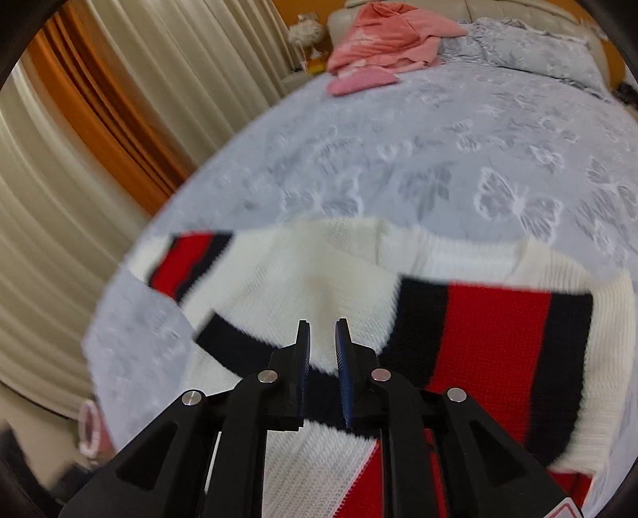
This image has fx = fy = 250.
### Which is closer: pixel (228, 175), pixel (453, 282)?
pixel (453, 282)

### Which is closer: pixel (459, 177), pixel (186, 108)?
pixel (459, 177)

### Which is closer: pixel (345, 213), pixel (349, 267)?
pixel (349, 267)

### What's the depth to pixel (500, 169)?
about 256 millimeters

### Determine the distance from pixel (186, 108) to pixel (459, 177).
about 1676 millimeters

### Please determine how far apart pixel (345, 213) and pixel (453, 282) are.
about 166 millimeters

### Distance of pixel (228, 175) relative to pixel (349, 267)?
about 432 millimeters

